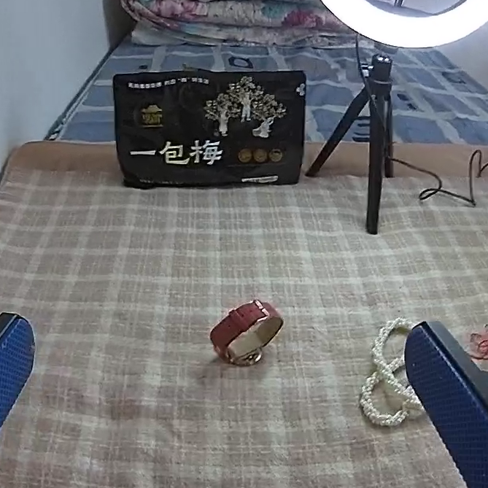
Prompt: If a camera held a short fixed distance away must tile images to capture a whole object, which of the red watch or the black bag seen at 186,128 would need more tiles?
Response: the black bag

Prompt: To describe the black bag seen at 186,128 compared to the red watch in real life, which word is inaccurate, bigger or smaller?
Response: smaller

